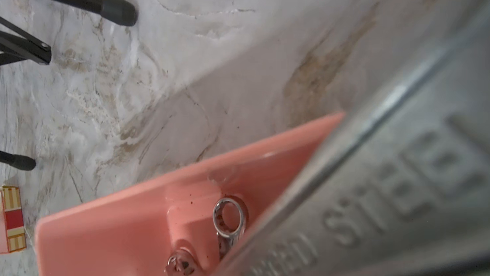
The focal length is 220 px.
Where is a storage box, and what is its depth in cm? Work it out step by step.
Position in the image: (6, 208)
Edge pixels: (3, 186), (11, 251)
Apparent span = √((11 - 3)² + (251 - 186)²) = 65 px
Real span ≈ 9.2 cm
Depth = focal length · real span / apparent span = 220 · 9.2 / 65 = 31.1 cm
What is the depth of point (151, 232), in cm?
15.8
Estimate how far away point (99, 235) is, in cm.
13.0
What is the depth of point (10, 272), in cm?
38.5
